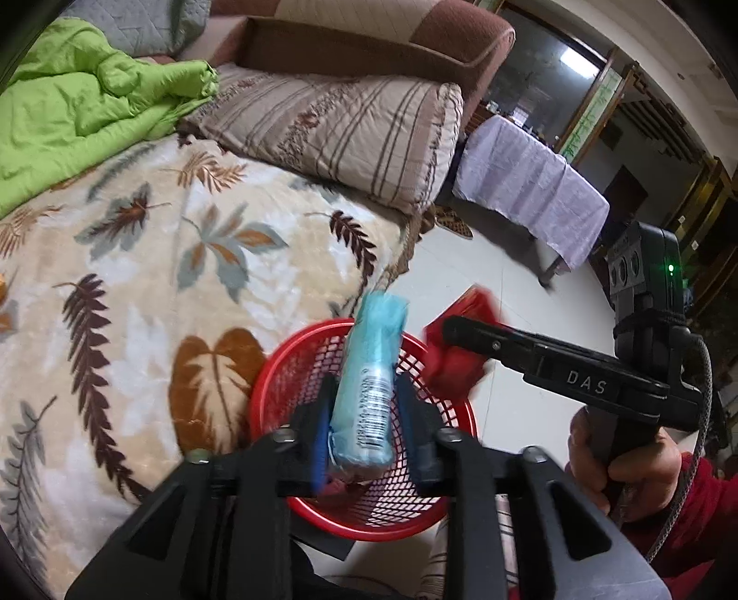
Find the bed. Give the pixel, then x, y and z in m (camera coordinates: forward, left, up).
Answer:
[138,258], at (0.232, 0.251, 0.053)

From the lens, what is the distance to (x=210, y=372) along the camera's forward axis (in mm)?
205

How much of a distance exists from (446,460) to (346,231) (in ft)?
1.21

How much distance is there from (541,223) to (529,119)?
1824 millimetres

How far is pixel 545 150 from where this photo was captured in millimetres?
1227

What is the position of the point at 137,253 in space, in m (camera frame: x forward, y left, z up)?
(0.236, 0.258, 0.060)

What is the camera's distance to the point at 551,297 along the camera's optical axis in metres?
1.61

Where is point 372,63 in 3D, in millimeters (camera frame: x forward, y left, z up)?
(494, -12, 587)

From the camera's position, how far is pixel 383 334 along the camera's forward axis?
10.4cm

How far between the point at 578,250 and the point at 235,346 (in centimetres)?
198.1

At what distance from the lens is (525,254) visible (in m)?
1.87

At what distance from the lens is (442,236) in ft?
4.89

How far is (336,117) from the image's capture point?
454 mm

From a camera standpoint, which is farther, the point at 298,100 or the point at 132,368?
the point at 298,100

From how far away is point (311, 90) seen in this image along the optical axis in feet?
1.66

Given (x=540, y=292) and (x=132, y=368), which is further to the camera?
(x=540, y=292)

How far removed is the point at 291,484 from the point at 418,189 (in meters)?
0.46

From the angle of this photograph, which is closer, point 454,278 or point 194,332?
point 194,332
